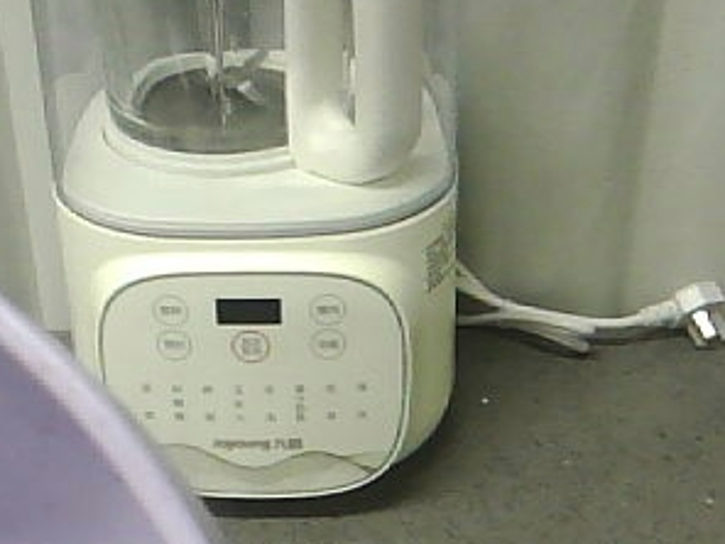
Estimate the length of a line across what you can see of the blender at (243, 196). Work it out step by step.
Real size: about 18.7 cm
Endpoints: (57, 196), (454, 196)
Size in pixels = 454 - 57 = 397 px
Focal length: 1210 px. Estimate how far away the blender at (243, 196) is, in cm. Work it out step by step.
Depth = focal length * real size / size in pixels = 1210 * 18.7 / 397 = 57.0 cm
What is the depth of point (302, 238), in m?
0.543
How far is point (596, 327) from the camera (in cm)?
73.6
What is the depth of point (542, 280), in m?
0.758
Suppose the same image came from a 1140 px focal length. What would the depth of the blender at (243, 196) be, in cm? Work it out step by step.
Depth = focal length * real size / size in pixels = 1140 * 18.7 / 397 = 53.7 cm
